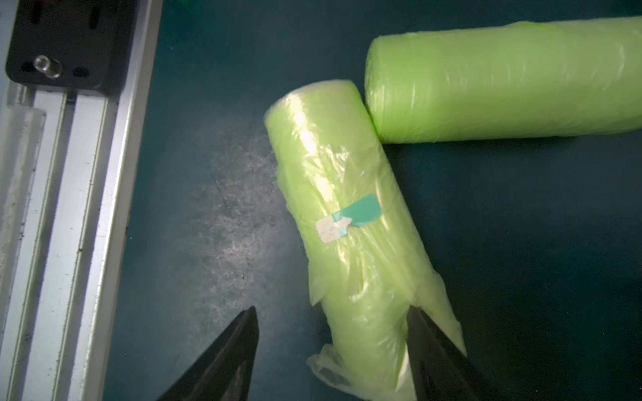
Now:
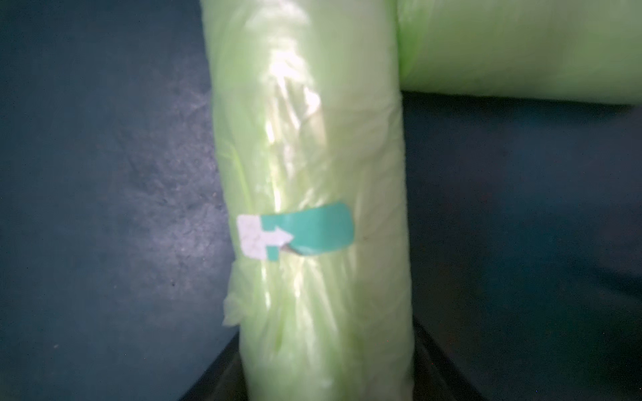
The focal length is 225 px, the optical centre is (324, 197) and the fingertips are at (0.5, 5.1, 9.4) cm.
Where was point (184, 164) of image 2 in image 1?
[252, 199]
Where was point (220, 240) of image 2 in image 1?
[272, 247]
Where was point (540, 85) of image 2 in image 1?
[465, 132]
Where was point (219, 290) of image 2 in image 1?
[271, 282]
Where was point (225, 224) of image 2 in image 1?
[276, 236]
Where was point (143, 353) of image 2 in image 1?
[222, 327]
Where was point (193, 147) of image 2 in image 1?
[258, 188]
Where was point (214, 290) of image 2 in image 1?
[268, 282]
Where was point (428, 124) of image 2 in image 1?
[403, 162]
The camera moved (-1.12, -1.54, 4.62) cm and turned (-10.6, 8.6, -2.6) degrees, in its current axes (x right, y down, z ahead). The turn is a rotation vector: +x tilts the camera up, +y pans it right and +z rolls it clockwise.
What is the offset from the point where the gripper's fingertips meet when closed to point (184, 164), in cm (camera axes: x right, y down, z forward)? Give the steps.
Match in image 1: (252, 199)
Lens distortion: small
Without the rotation = (252, 199) rotated by (10.6, -8.6, 2.6) degrees = (212, 151)
Parallax in x = 212 - 184 = 28 px
Pixels from centre = 212 - 324 = -112 px
Depth = (focal length × move right - pixels from centre × move ahead) / parallax = (225 × (-1.12) - (-112) × 4.62) / 28 = (-252 - (-517.44)) / 28 = 265.44 / 28 = 9.5 cm
Right of the camera = (x - centre x) × depth / focal length = (184 - 324) × 9.5 / 225 = -5.9 cm
Down from the camera = (y - centre y) × depth / focal length = (164 - 197) × 9.5 / 225 = -1.4 cm
Offset = (right, down, depth) - fingertips = (-5.9, -1.4, 9.5) - (0.5, 5.1, 9.4) = (-6.4, -6.5, 0.1) cm
Between the fingers? no
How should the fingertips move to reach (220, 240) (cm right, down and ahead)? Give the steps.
Match in image 1: (272, 247)
Lens distortion: small
Without the rotation = (272, 247) rotated by (10.6, -8.6, 2.6) degrees = (235, 203)
Parallax in y = 203 - 240 = -37 px
Pixels from centre = 203 - 197 = 6 px
Depth = (focal length × move down - pixels from centre × move ahead) / parallax = (225 × (-1.54) - 6 × 4.62) / (-37) = (-346.5 - 27.72) / (-37) = -374.22 / (-37) = 10.1 cm
Right of the camera = (x - centre x) × depth / focal length = (220 - 324) × 10.1 / 225 = -4.7 cm
Down from the camera = (y - centre y) × depth / focal length = (240 - 197) × 10.1 / 225 = 1.9 cm
Offset = (right, down, depth) - fingertips = (-4.7, 1.9, 10.1) - (0.5, 5.1, 9.4) = (-5.2, -3.2, 0.7) cm
Between the fingers? no
